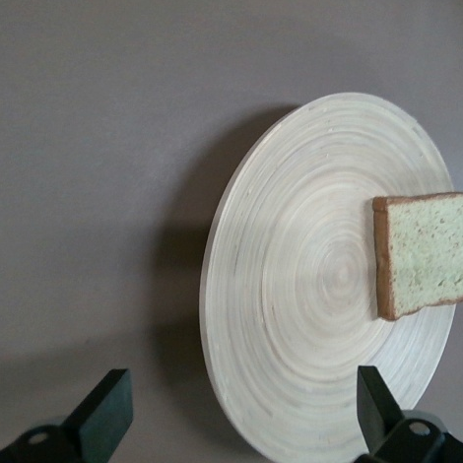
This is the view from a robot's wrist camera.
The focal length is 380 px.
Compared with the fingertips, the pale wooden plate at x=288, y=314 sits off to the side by 2.4 cm right.
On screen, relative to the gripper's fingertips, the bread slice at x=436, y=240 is higher.
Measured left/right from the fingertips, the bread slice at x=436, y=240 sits 17.0 cm right.
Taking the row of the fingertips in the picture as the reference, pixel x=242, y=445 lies below it.
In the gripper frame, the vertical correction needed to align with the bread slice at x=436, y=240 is 3.5 cm up.
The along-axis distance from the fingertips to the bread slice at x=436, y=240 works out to 20.6 cm.
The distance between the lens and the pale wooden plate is 30.4 cm.
